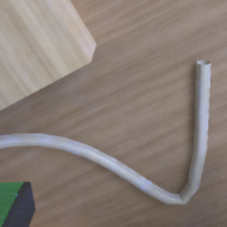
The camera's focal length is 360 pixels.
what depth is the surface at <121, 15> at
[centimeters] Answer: 13.2 cm
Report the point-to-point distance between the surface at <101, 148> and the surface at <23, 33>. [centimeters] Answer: 6.4 cm
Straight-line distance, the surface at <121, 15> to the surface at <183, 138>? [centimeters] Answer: 5.9 cm
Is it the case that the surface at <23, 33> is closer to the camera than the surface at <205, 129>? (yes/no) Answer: Yes
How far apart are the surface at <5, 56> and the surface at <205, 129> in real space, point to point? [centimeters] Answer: 8.2 cm
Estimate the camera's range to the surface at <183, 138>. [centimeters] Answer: 15.4 cm
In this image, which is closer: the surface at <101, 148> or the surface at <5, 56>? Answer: The surface at <5, 56>
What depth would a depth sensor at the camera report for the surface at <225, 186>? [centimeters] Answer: 16.5 cm
